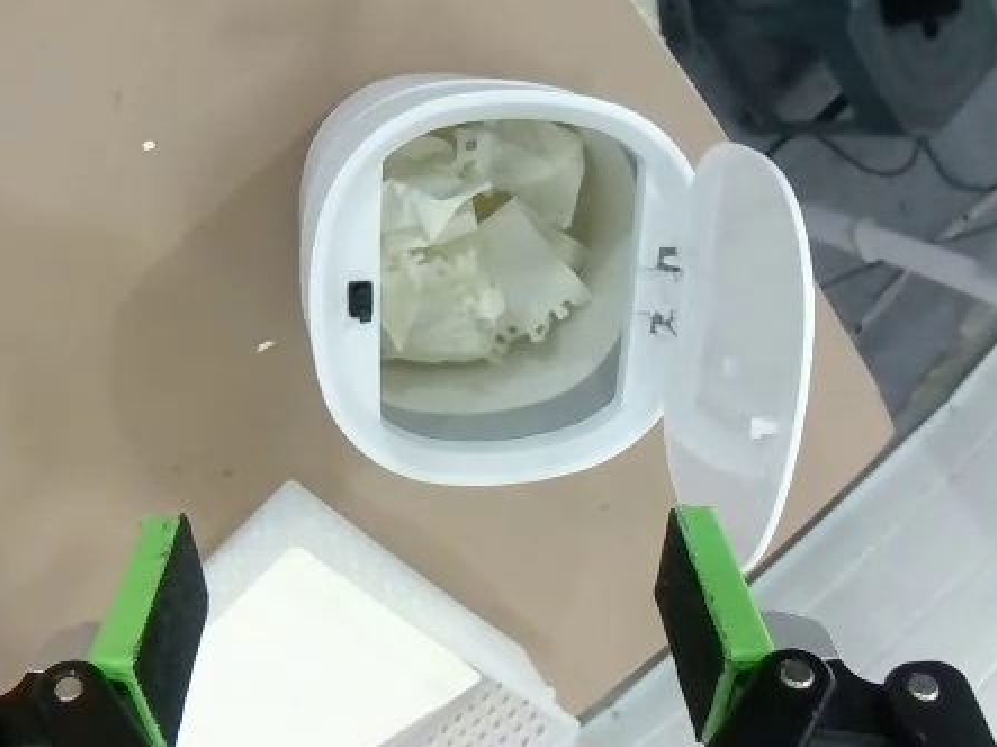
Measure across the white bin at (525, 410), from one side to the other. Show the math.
Physical span ≈ 13.3 cm
Edges: (507, 481), (604, 102)
Apparent span = √((604 - 507)² + (481 - 102)²) = 391 px
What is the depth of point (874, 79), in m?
0.956
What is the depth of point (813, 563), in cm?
161.1
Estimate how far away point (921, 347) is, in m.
1.669
